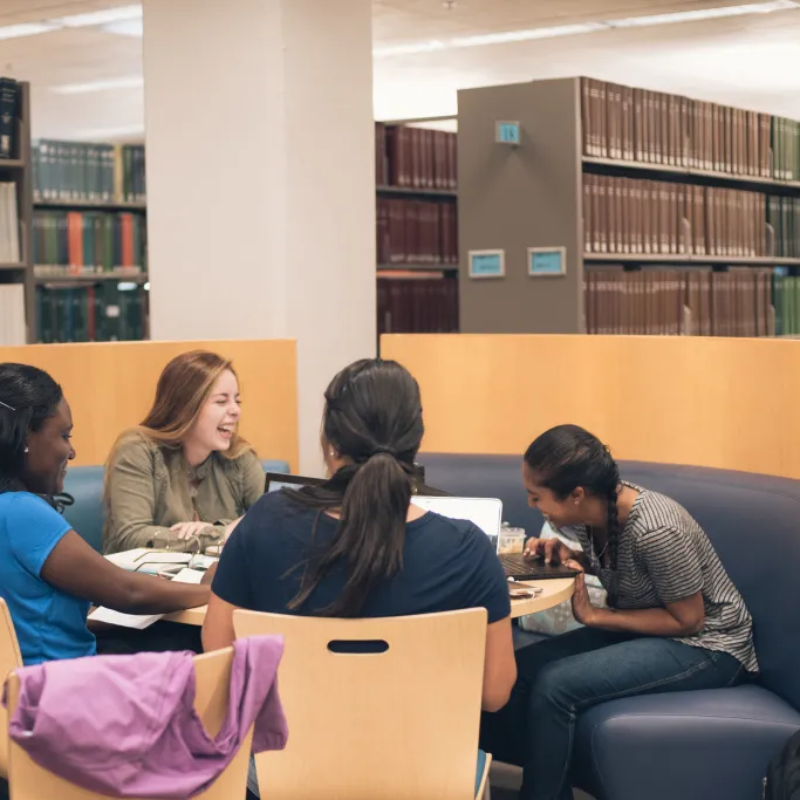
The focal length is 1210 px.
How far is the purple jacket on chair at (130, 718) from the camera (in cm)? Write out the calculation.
Endpoints: (9, 737), (282, 706)
True size ≈ 34.0 cm
Size in the image = √((282 − 9)² + (737 − 706)²) = 275 px
Distance from the camera = focal length × true size / size in the image = 1210 × 34.0 / 275 = 149.6 cm
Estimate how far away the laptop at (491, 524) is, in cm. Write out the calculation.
Endpoints: (413, 498), (573, 575)
True size ≈ 41.0 cm
Size in the image = √((573 − 413)² + (575 − 498)²) = 178 px
Distance from the camera = focal length × true size / size in the image = 1210 × 41.0 / 178 = 278.7 cm
